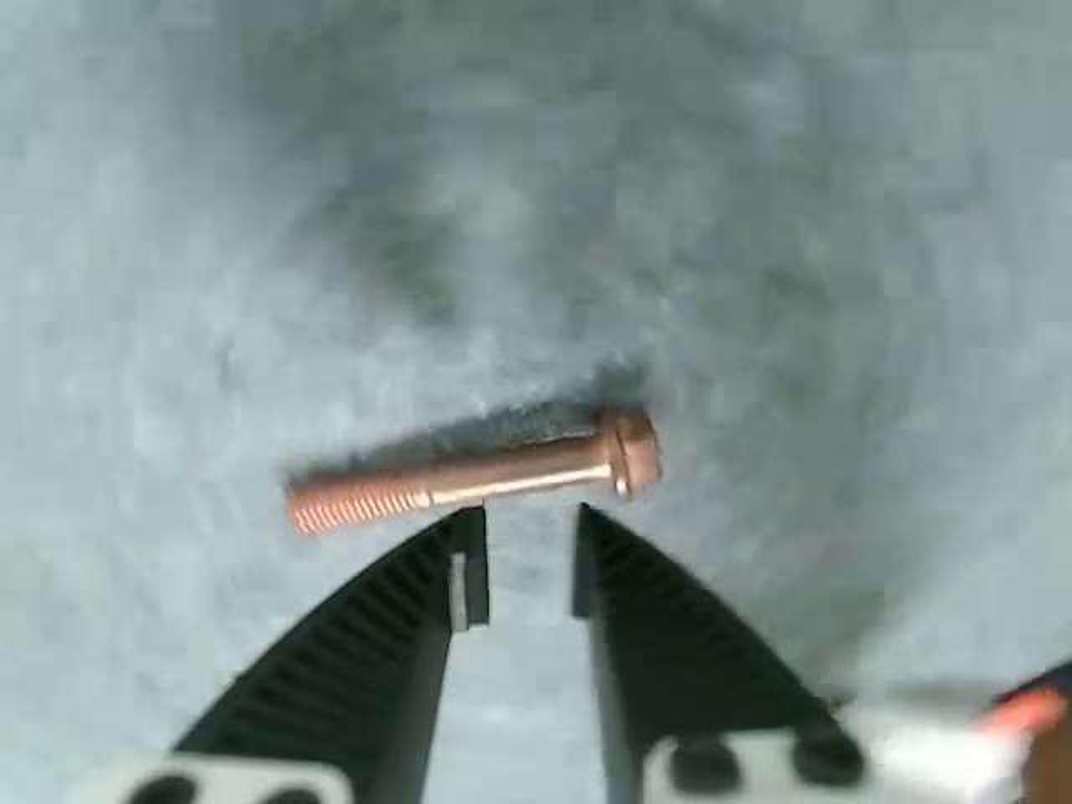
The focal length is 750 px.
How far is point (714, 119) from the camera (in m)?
0.12
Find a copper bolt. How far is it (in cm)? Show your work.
Pixel: (620, 453)
Opposite edges: (288, 491), (656, 451)
Size in pixels = √((656 - 288)² + (491 - 451)²) = 370 px
Physical size ≈ 7.5 cm
Depth = focal length × physical size / size in pixels = 750 × 7.5 / 370 = 15.2 cm
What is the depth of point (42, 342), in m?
0.13
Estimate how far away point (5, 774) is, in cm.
19.5
